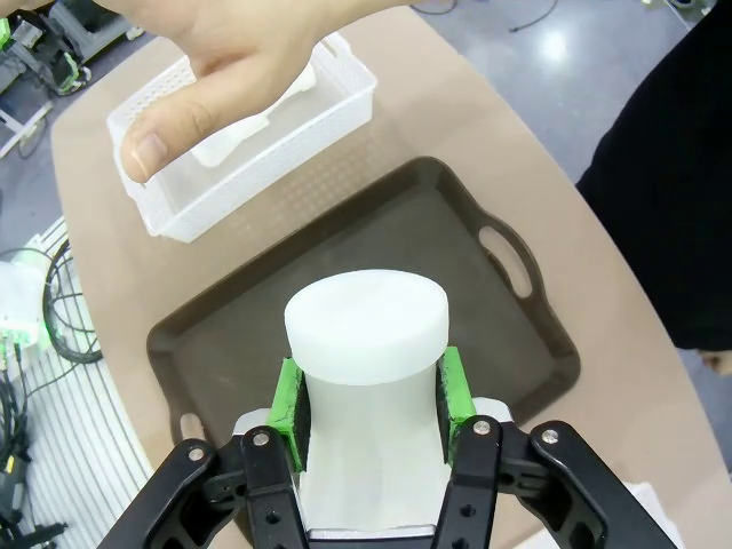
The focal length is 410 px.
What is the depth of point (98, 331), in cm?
45.6
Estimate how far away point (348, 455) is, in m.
0.13
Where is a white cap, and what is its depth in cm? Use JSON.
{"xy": [361, 326], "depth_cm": 11.9}
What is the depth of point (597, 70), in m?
1.41
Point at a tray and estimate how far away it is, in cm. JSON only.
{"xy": [217, 351], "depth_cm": 43.1}
